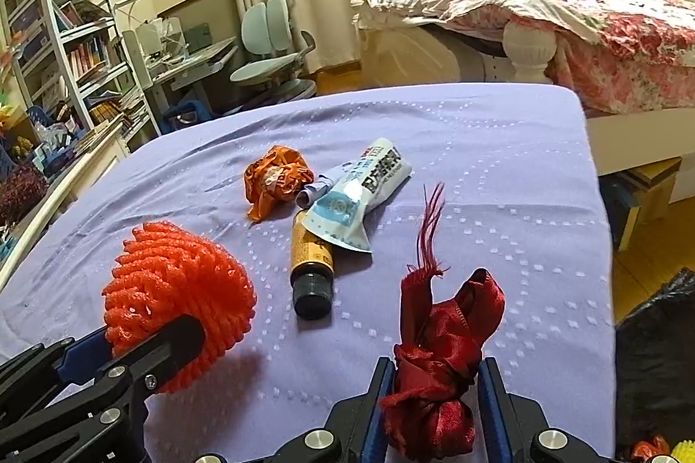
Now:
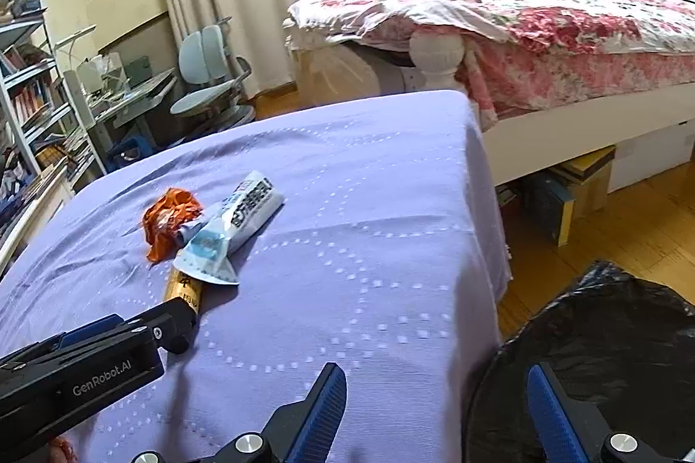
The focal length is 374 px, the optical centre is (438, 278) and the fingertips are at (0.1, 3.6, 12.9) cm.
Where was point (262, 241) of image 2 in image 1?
[393, 211]
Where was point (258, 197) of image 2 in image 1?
[389, 165]
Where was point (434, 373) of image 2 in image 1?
[606, 359]
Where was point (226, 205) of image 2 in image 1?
[356, 169]
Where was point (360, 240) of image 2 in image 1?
[509, 223]
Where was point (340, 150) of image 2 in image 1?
[462, 131]
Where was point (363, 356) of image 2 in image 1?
[536, 338]
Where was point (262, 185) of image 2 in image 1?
[392, 154]
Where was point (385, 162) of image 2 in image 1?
[516, 149]
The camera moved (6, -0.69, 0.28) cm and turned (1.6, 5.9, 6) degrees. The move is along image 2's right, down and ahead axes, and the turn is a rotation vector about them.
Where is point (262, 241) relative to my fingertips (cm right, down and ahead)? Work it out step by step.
Same point in image 1: (393, 211)
Lens distortion: too large to triangulate
Depth: about 22.4 cm
Right of the camera: about -11.5 cm
Down from the camera: about -2.4 cm
From the fingertips = (right, down, depth) - fingertips = (-11.5, -2.4, 22.4) - (0.1, 3.6, 12.9) = (-11.6, -6.0, 9.5) cm
Between the fingers? no
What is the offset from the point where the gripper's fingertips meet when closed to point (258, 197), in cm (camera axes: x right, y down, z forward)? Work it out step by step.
Same point in image 1: (389, 165)
Lens distortion: too large to triangulate
Depth: about 23.0 cm
Right of the camera: about -12.3 cm
Down from the camera: about -5.5 cm
From the fingertips = (right, down, depth) - fingertips = (-12.3, -5.5, 23.0) - (0.1, 3.6, 12.9) = (-12.4, -9.1, 10.1) cm
Between the fingers? no
